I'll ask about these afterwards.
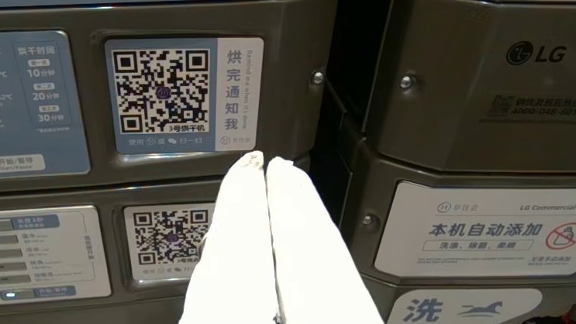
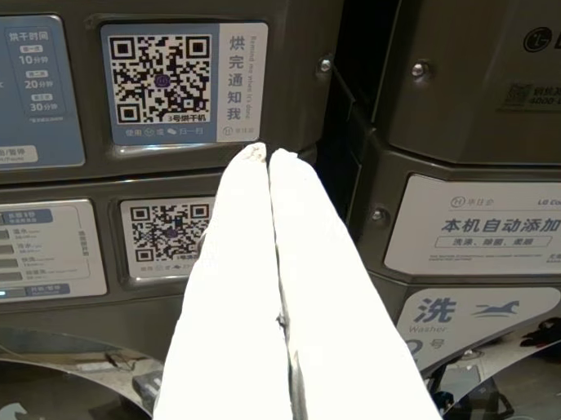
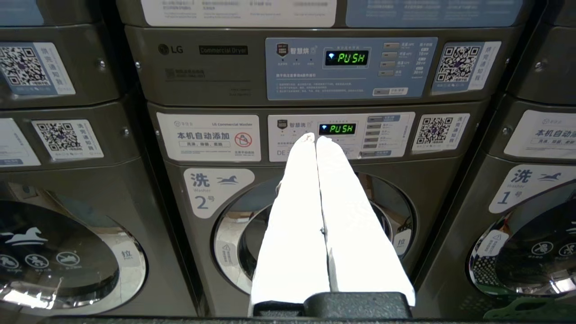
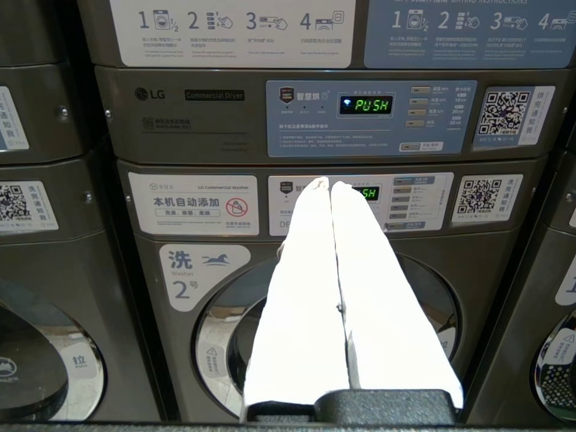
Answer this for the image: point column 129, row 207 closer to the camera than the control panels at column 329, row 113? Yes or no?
No

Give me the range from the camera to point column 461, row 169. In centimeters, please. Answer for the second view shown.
42.0 cm

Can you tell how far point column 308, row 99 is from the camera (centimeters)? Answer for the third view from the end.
37.8 cm

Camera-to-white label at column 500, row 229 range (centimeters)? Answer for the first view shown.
46.6 cm

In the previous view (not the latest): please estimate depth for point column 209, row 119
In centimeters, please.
54.2 cm

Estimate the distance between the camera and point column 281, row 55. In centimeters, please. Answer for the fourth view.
49.0 cm

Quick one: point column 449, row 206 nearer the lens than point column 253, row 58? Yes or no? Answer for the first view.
No

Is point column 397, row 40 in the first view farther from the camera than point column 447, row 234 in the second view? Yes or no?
No

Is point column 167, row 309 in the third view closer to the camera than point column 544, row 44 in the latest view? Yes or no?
No

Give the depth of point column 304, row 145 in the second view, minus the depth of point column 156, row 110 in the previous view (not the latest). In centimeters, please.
-13.1 cm

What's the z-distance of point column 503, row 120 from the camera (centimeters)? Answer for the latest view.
55.6 cm

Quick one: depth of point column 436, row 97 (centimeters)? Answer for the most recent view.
52.5 cm

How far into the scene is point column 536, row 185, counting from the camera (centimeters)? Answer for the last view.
63.7 cm

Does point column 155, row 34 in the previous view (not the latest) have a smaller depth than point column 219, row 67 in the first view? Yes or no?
No

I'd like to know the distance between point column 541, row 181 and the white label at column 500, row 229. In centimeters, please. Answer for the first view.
5.4 cm

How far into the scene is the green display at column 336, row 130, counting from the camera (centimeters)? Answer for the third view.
56.7 cm

